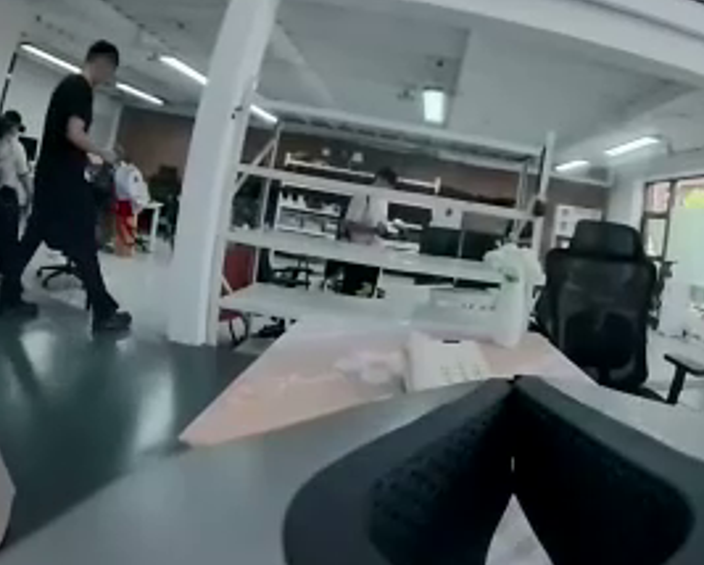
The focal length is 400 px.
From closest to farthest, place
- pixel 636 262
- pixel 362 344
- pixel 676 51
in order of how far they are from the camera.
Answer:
pixel 362 344 → pixel 636 262 → pixel 676 51

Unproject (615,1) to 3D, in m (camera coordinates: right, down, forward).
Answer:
(1.552, -1.748, 1.684)

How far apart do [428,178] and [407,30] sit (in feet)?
12.927

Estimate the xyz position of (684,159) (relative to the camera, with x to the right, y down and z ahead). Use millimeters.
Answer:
(4461, -1511, 3966)

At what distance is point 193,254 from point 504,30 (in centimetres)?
241.5

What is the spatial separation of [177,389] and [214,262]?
838mm

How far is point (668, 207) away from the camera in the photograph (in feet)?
14.618

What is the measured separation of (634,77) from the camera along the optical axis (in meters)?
2.519

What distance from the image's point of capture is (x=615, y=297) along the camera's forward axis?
1.431 meters

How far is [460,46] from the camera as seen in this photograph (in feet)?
9.898

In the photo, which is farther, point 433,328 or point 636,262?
point 636,262

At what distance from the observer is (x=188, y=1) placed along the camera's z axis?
3307 mm

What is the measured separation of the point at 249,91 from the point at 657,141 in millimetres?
3960

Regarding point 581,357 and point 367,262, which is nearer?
point 581,357

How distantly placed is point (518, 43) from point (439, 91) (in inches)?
41.45

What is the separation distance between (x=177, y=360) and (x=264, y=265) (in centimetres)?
116.0

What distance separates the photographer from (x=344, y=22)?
3.132 m

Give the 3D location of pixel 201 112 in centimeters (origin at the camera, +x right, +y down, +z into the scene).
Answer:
(-97.5, -97.9, 241.3)

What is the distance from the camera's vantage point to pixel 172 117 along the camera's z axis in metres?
7.157

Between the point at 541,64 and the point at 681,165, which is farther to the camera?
the point at 681,165

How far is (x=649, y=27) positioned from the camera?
1722mm

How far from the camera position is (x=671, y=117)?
303.6 cm

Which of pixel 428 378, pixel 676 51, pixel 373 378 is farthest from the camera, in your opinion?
pixel 676 51
